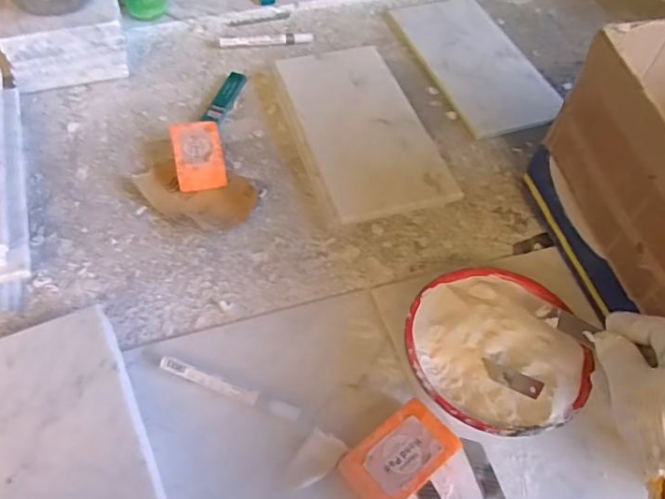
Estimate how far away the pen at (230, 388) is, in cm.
49.5
